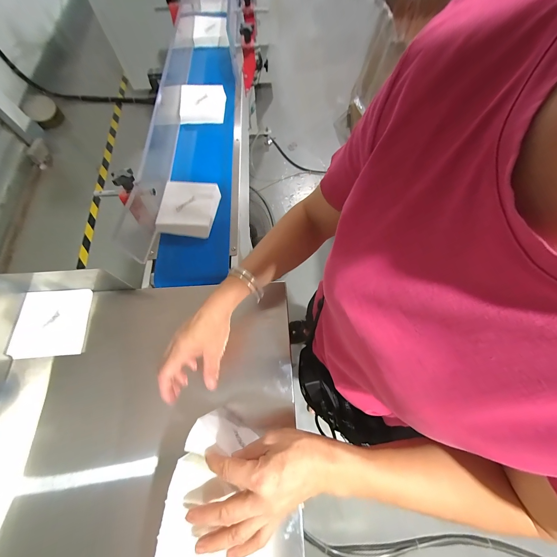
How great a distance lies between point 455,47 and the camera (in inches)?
6.12

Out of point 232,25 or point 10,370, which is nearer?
point 10,370

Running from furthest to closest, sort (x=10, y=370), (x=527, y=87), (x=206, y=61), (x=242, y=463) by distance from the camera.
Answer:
(x=206, y=61) → (x=10, y=370) → (x=242, y=463) → (x=527, y=87)

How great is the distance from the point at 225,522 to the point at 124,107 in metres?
2.479

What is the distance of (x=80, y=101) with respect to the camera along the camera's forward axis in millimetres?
1866

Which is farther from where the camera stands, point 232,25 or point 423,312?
point 232,25

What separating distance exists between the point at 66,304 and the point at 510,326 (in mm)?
631

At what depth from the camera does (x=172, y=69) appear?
797 mm

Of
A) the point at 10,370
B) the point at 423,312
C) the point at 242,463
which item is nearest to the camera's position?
the point at 423,312

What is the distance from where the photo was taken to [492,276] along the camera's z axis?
0.147 metres

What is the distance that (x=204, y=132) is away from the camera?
0.679 m

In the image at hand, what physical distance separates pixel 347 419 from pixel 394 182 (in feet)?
1.212

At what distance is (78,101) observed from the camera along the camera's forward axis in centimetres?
186.0

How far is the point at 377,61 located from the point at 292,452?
6.486 feet

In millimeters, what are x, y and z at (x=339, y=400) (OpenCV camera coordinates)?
(102, 203, 408)

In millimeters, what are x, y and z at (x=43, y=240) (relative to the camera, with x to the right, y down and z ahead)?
(-1552, -252, 1613)

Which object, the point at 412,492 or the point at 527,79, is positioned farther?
the point at 412,492

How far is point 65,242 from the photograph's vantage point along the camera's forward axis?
5.583 feet

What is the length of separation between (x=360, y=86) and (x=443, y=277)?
75.14 inches

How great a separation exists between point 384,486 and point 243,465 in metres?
0.148

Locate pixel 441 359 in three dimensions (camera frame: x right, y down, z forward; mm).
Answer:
(120, 60, 181)

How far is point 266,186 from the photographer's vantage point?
168.2 centimetres

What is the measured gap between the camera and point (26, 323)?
453 millimetres
